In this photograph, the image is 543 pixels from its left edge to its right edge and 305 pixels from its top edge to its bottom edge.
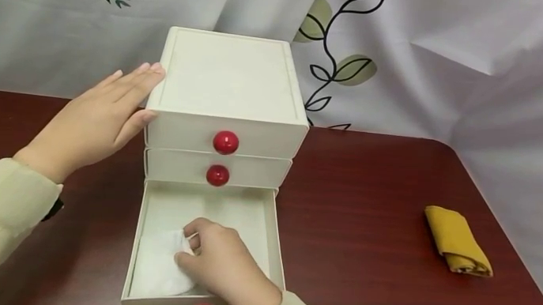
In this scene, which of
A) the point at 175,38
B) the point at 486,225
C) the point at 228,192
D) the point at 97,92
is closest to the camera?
the point at 97,92

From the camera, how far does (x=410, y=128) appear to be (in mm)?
775

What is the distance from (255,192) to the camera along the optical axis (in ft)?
1.962

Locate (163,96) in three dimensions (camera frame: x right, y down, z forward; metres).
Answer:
(-0.124, -0.071, 0.406)

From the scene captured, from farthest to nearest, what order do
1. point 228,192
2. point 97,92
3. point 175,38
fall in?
point 228,192
point 175,38
point 97,92

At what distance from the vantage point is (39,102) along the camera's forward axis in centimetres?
61.1

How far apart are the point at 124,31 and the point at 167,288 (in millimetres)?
408

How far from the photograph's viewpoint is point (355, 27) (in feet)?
1.948

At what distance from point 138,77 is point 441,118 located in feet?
1.948

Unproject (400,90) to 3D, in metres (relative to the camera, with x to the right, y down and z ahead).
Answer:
(0.245, -0.131, 0.696)

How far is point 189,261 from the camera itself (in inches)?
17.07

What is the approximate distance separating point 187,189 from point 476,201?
0.517 m

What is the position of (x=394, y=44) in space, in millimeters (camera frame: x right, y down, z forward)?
(211, -205, 615)

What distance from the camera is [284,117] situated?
43.1 centimetres

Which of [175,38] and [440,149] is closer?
[175,38]

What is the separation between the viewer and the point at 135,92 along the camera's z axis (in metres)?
0.394

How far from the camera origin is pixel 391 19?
57.4cm

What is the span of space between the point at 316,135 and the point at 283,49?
27.2 centimetres

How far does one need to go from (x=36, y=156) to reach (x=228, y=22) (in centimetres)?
33.5

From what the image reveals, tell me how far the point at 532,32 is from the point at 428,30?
0.441 ft

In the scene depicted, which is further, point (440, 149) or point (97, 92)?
point (440, 149)

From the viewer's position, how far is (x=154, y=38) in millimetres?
561
